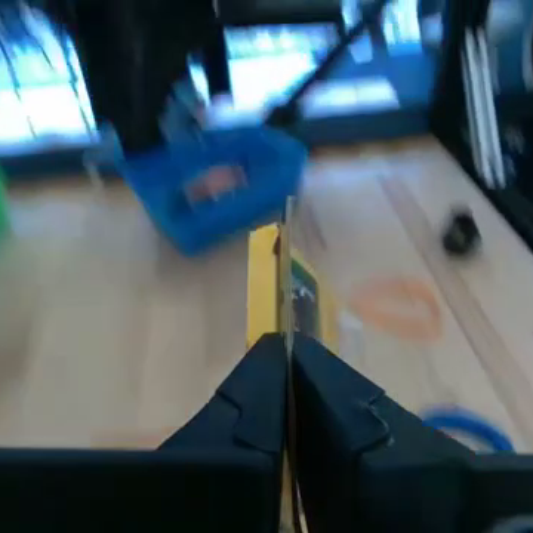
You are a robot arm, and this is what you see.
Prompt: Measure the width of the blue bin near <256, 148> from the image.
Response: For the blue bin near <256, 148>, the width is 16.1 centimeters.

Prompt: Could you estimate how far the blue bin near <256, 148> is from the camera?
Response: The blue bin near <256, 148> has a depth from the camera of 51.2 centimeters.

